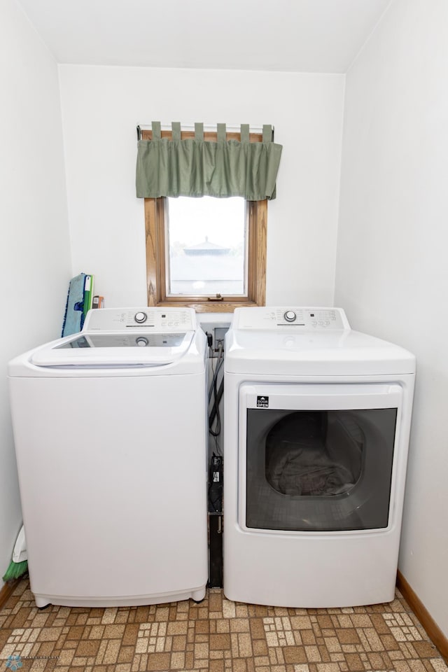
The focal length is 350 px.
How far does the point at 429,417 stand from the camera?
1319mm

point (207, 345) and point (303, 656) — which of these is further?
point (207, 345)

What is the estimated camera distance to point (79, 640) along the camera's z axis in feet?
4.20

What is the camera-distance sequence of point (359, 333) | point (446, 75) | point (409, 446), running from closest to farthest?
point (446, 75), point (409, 446), point (359, 333)

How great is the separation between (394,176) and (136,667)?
7.03 ft

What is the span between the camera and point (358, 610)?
1404mm

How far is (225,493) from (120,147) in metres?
1.98

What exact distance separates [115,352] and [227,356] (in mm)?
413

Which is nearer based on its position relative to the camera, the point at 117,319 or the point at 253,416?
the point at 253,416

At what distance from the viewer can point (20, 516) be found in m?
1.61

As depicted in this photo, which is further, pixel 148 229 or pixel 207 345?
pixel 148 229

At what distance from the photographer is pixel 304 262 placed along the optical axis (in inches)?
88.7

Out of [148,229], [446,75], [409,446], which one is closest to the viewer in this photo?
[446,75]

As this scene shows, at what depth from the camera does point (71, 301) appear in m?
2.06

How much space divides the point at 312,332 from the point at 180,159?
4.15 feet

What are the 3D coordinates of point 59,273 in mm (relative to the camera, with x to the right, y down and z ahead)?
(-938, -357, 1985)

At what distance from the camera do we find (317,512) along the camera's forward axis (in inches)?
53.0

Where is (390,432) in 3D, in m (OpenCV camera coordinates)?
(0.62, 0.36, 1.29)

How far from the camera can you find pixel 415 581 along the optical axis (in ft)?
4.60

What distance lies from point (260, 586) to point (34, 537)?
90 centimetres

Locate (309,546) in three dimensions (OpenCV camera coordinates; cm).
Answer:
(33, 81, 135)

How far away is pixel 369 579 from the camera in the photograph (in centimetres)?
138

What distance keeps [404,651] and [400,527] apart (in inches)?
15.4
